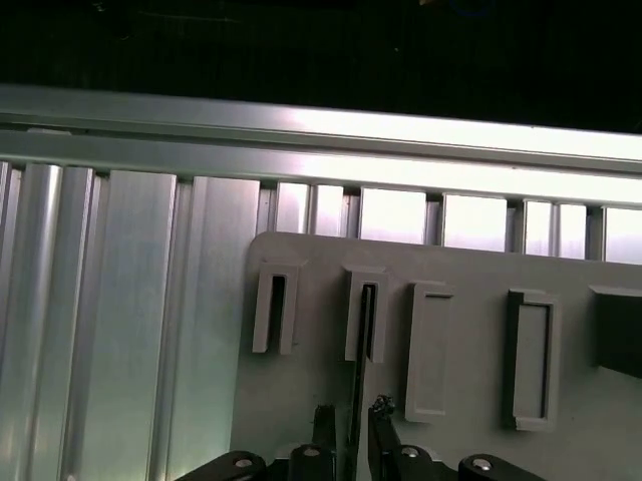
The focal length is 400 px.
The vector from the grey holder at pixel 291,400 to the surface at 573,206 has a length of sixteen centimetres.
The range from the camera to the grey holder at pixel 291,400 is eighteen centimetres.
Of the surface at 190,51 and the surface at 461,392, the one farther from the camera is the surface at 190,51.
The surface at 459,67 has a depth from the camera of one hundred centimetres.
